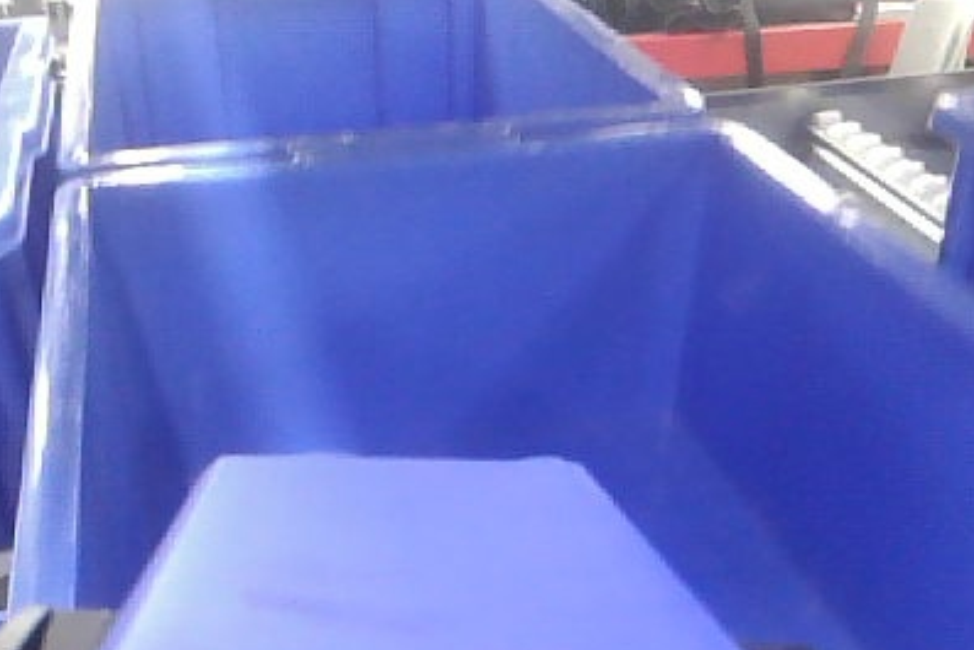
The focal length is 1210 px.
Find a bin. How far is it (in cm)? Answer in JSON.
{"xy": [226, 57], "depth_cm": 105.1}
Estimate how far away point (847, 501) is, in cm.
54.0
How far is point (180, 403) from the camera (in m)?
0.660
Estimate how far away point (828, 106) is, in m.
1.250
